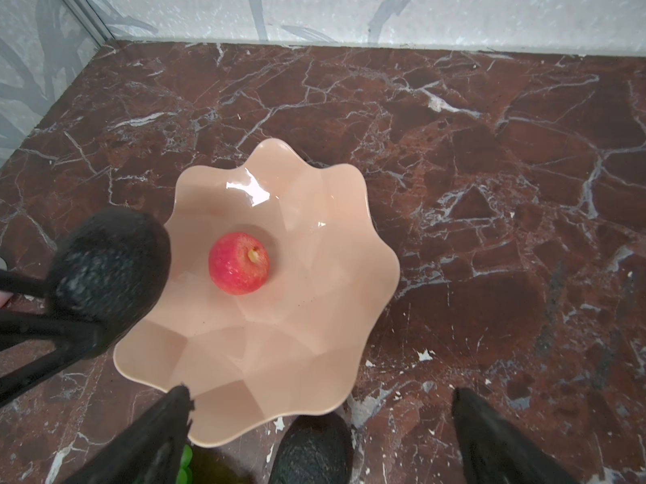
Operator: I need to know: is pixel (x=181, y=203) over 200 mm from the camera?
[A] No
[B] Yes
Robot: [B]
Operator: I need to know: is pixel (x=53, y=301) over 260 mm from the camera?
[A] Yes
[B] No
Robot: [B]
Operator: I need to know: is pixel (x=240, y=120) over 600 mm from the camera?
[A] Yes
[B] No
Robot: [B]
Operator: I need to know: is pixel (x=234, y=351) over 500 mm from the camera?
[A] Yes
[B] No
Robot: [B]
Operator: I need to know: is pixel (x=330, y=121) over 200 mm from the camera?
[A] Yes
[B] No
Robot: [A]
